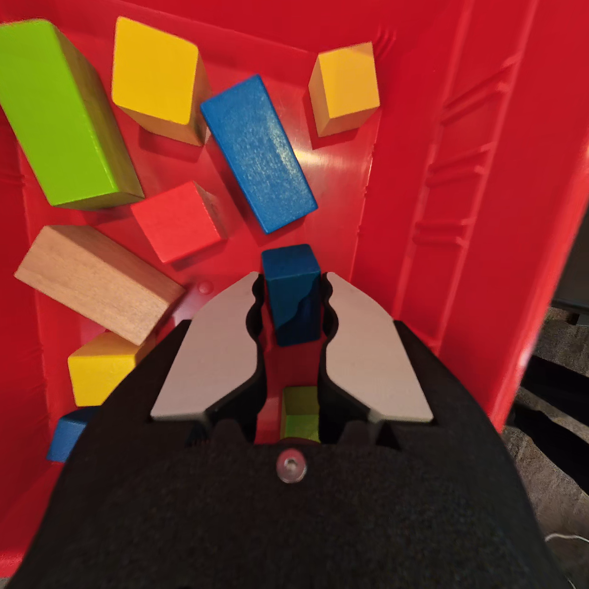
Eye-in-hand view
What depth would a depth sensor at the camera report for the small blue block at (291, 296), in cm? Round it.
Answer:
12 centimetres.
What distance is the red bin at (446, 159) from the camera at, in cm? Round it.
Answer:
10 centimetres.
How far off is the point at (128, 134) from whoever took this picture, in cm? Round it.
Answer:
13 centimetres.
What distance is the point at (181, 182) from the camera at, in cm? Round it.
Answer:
14 centimetres.
